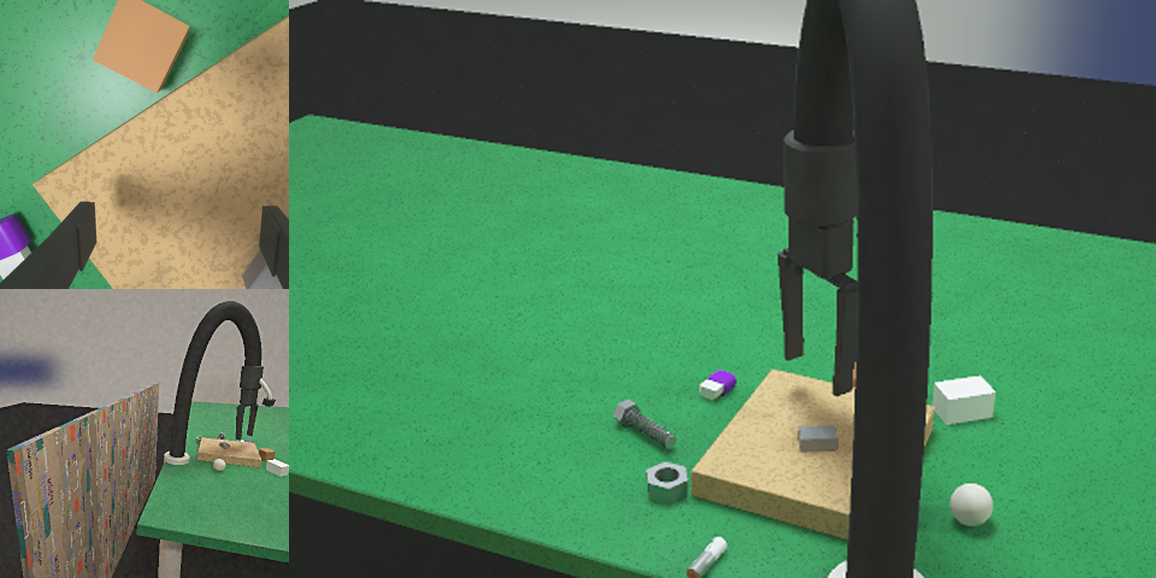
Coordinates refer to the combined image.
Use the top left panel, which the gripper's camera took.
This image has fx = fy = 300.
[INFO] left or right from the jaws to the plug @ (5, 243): Left.
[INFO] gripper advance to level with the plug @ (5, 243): 4.9 centimeters.
